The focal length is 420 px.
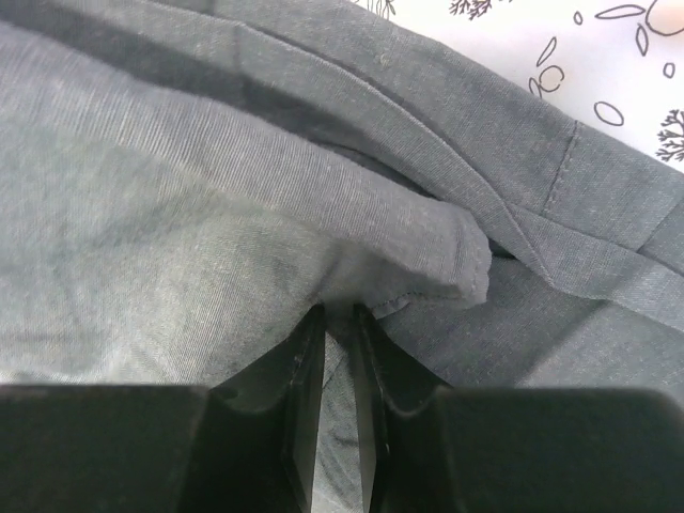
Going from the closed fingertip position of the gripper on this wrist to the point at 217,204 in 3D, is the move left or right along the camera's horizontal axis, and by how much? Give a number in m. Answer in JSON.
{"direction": "left", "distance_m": 0.037}

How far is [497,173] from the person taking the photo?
0.368ft

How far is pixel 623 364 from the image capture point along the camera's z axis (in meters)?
0.111

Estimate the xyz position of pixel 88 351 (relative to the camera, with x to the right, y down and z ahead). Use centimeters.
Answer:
(-9.4, 3.3, 15.4)

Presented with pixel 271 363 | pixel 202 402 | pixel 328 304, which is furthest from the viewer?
pixel 328 304

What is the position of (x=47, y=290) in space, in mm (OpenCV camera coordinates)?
(-105, 10, 148)

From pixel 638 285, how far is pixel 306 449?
0.296 ft

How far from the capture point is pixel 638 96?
0.099 meters

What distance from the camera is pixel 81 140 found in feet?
0.419

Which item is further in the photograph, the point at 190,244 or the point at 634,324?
the point at 190,244

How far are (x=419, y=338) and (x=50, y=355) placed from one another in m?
0.136

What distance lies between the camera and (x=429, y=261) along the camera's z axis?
0.110 metres

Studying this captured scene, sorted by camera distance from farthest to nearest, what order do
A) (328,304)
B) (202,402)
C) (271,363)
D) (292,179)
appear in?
1. (328,304)
2. (292,179)
3. (271,363)
4. (202,402)

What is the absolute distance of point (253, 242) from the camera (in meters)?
0.130

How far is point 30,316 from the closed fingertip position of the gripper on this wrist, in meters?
0.112

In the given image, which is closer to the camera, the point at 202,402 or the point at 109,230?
the point at 202,402

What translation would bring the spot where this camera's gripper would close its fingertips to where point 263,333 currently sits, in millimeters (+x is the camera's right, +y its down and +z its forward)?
(-25, 5, -10)

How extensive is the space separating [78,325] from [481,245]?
0.141 metres

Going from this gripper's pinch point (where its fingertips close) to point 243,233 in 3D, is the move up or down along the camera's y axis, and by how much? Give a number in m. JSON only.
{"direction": "up", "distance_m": 0.028}

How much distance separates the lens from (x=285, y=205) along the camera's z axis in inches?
4.52

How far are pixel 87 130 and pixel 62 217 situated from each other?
0.034m

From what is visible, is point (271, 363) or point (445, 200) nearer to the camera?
point (271, 363)

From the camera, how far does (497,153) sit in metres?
0.112

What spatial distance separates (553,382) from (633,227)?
4.7 centimetres

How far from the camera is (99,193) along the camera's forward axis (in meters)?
0.133

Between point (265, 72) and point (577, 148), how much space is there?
0.292 ft

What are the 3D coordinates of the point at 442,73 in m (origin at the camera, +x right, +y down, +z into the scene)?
(0.027, -0.051, 0.114)
